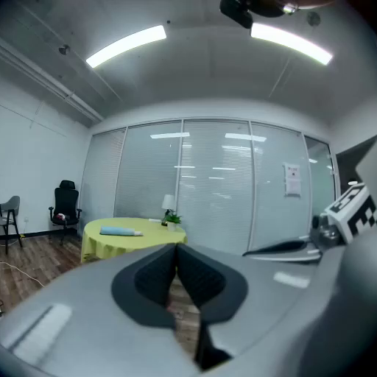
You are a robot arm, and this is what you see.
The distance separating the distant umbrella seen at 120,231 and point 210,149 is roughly 150 cm.
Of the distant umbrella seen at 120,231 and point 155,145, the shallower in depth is the distant umbrella seen at 120,231.
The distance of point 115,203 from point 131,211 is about 37 cm.
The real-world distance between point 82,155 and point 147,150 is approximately 175 cm.
